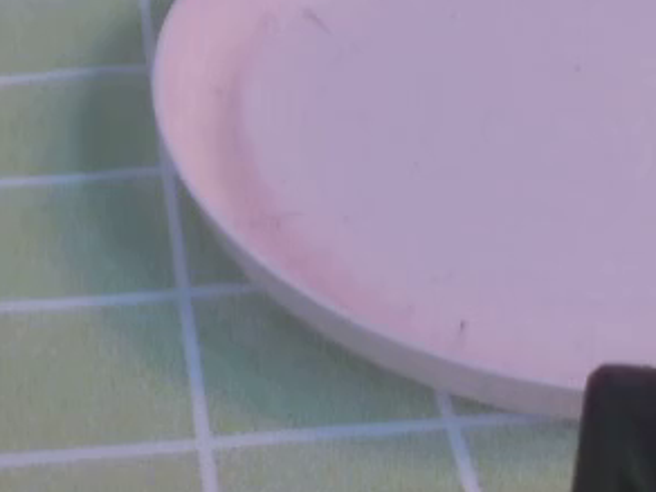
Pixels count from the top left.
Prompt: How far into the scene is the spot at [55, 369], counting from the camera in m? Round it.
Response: 0.27 meters

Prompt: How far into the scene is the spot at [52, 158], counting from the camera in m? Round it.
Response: 0.32 meters

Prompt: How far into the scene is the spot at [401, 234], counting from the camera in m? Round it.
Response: 0.30 meters

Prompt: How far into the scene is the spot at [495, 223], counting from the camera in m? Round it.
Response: 0.31 meters

